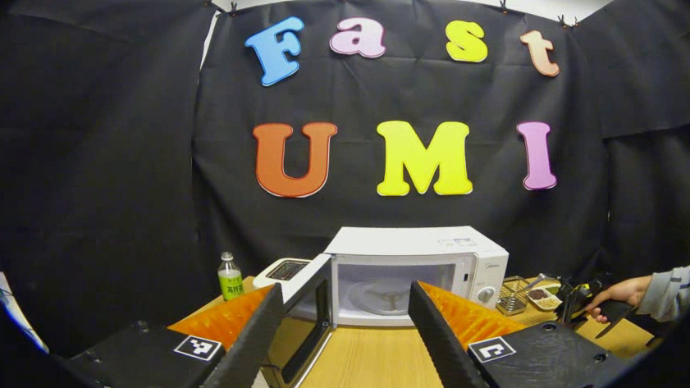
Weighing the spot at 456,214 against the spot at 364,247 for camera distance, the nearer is the spot at 364,247.
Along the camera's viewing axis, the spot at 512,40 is 30.8 inches out.
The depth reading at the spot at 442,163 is 33.8 inches.
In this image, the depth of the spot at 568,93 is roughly 29.3 inches.
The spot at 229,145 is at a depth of 36.8 inches.
